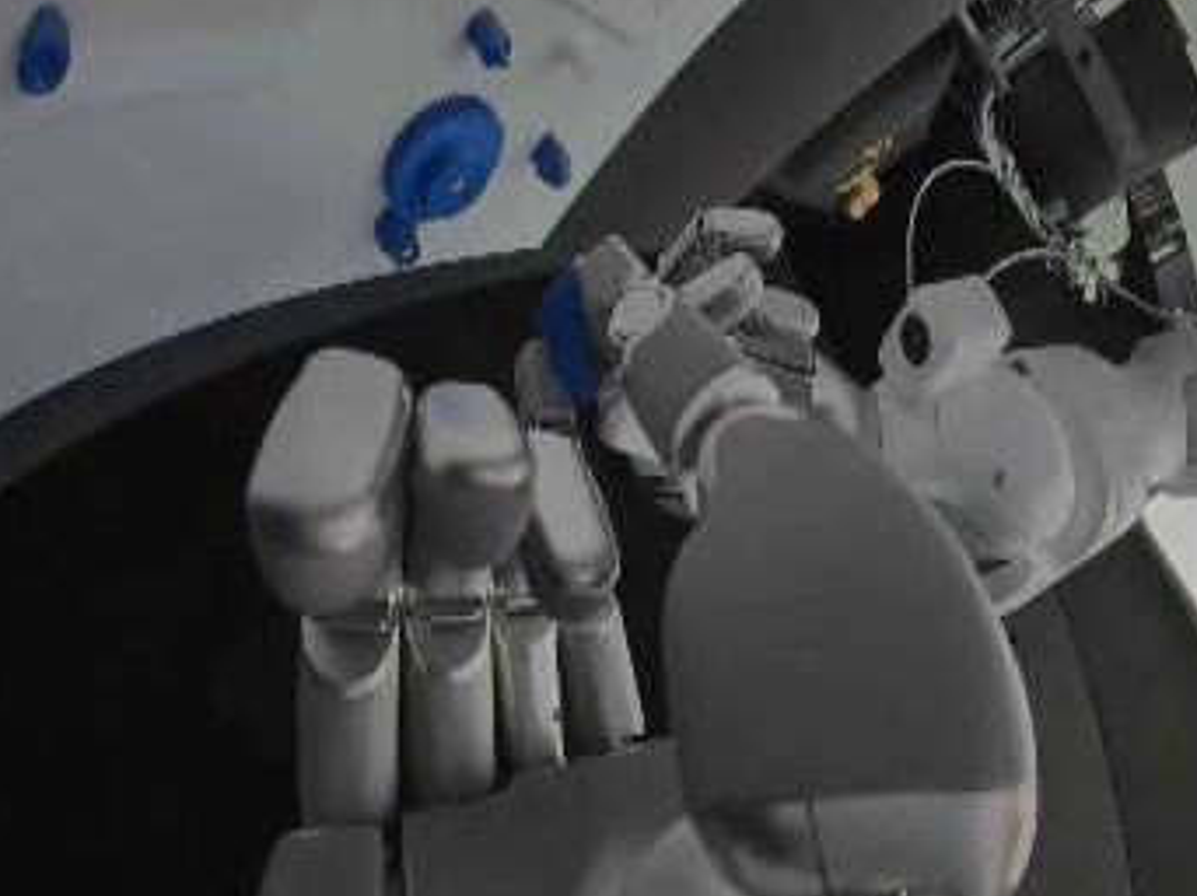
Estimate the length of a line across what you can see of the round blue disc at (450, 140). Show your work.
Actual size ~ 5.5 cm
Edges: (411, 219), (472, 97)
Apparent size = sqrt((472 - 411)**2 + (219 - 97)**2) = 136 px
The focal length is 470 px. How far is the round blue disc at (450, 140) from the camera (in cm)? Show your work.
Distance = focal length * actual size / apparent size = 470 * 5.5 / 136 = 19.0 cm
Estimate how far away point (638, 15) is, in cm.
18.8
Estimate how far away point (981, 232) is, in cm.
197.4
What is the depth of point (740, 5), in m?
0.236
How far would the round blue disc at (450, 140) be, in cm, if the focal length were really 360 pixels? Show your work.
Distance = focal length * actual size / apparent size = 360 * 5.5 / 136 = 14.6 cm
